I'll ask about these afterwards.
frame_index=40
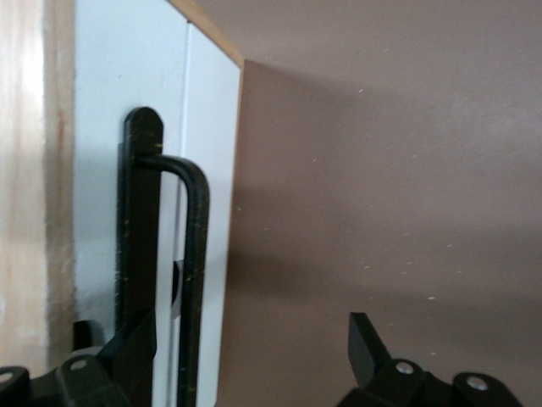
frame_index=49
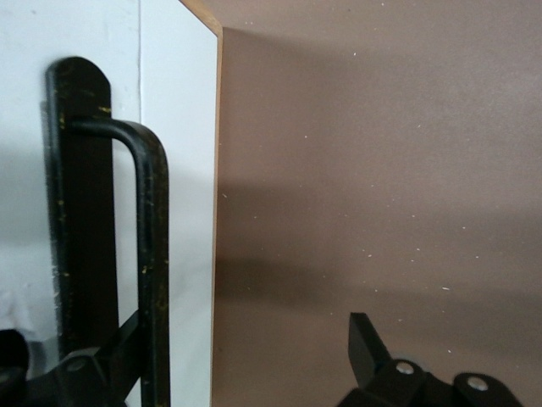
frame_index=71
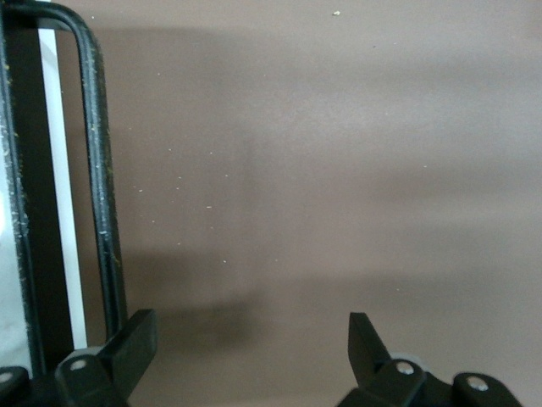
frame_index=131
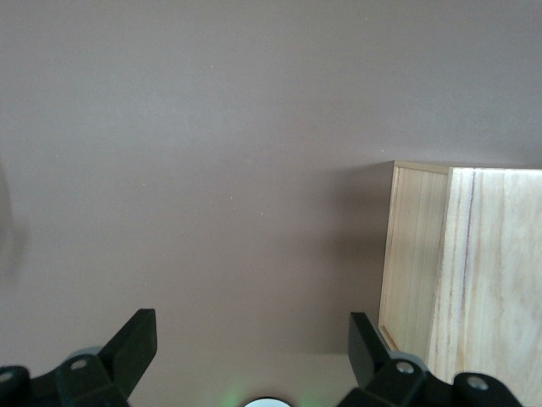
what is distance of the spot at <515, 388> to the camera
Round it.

In camera coordinates, the spot at <515, 388> has a depth of 0.47 m.

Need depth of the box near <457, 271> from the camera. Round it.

The estimated depth of the box near <457, 271> from the camera is 0.44 m.

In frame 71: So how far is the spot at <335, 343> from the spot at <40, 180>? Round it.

The distance separating the spot at <335, 343> and the spot at <40, 180> is roughly 0.29 m.

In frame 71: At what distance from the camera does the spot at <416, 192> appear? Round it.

The z-distance from the camera to the spot at <416, 192> is 0.33 m.

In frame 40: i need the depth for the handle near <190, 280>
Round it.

The estimated depth of the handle near <190, 280> from the camera is 0.14 m.

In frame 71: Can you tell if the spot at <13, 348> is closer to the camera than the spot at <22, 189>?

No

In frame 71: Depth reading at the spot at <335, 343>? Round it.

As far as I can tell, the spot at <335, 343> is 0.33 m from the camera.

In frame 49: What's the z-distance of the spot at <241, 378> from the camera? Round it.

The distance between the lens and the spot at <241, 378> is 0.31 m.

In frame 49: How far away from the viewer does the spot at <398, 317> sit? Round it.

The camera sees the spot at <398, 317> at a depth of 0.27 m.

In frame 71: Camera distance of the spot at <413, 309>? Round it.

The distance from the camera to the spot at <413, 309> comes out to 0.34 m.

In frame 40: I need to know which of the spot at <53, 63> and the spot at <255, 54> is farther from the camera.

When the spot at <53, 63> and the spot at <255, 54> are compared by camera distance, the farther is the spot at <255, 54>.

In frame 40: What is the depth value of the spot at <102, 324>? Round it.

The distance from the camera to the spot at <102, 324> comes out to 0.14 m.

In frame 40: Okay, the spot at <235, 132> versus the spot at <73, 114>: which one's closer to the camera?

Checking the spot at <235, 132> against the spot at <73, 114>, the one with less depth is the spot at <73, 114>.

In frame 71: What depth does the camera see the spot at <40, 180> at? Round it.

In camera coordinates, the spot at <40, 180> has a depth of 0.17 m.

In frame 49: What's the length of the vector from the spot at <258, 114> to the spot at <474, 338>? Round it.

The straight-line distance between the spot at <258, 114> and the spot at <474, 338> is 0.25 m.

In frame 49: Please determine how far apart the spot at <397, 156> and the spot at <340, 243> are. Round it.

The straight-line distance between the spot at <397, 156> and the spot at <340, 243> is 0.08 m.

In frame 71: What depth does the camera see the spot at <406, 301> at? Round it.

As far as I can tell, the spot at <406, 301> is 0.34 m from the camera.

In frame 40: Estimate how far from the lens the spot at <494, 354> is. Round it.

Along the camera's viewing axis, the spot at <494, 354> is 0.29 m out.

